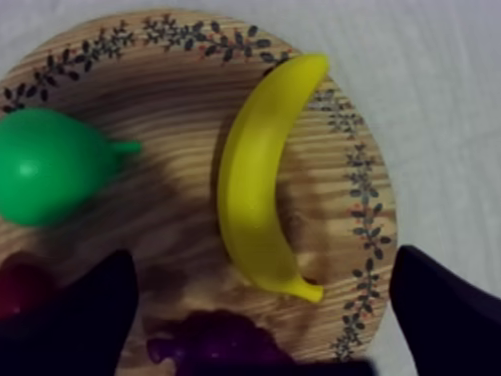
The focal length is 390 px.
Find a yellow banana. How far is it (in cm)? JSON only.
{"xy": [259, 191], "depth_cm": 23.2}
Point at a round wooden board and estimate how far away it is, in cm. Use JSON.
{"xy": [365, 180], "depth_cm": 26.7}
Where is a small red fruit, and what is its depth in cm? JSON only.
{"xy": [15, 285], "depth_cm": 20.2}
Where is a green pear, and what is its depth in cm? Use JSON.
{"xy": [39, 164], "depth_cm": 18.1}
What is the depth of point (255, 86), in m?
0.253
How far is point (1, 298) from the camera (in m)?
0.199
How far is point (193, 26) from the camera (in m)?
0.243
